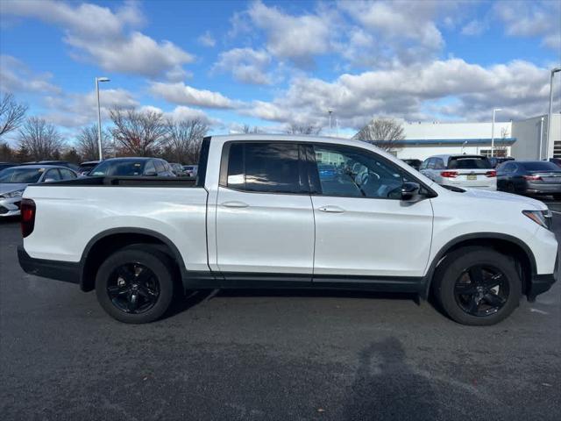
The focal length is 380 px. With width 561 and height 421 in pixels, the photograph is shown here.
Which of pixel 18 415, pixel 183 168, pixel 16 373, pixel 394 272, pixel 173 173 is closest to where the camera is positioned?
pixel 18 415

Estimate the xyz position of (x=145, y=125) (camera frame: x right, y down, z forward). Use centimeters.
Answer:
(-1383, -864, 3922)

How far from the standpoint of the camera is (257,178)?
12.7 feet

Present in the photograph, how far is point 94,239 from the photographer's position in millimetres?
3811

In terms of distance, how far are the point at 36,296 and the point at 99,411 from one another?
9.59 feet

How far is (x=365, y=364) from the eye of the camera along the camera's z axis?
3252mm

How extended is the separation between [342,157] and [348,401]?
2254 mm

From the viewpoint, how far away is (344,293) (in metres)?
4.88

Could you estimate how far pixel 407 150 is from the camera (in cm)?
5697

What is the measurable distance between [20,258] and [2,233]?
611 centimetres

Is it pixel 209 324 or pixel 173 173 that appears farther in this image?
pixel 173 173

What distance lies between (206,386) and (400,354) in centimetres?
170

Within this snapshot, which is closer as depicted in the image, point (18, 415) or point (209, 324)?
point (18, 415)

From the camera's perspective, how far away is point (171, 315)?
4.27 m

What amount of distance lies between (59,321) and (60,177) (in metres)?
9.06

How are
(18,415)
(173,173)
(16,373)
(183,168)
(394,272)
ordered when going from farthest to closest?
1. (183,168)
2. (173,173)
3. (394,272)
4. (16,373)
5. (18,415)

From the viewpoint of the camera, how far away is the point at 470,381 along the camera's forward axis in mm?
3008

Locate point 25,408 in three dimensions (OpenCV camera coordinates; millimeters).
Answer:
(-1773, 1376, 2674)

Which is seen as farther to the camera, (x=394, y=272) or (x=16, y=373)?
(x=394, y=272)

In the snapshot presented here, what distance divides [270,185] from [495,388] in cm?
253

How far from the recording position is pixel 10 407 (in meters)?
2.68

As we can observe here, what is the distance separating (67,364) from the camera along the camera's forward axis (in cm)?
326

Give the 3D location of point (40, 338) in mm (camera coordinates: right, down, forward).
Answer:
(-2316, 1241, 3711)
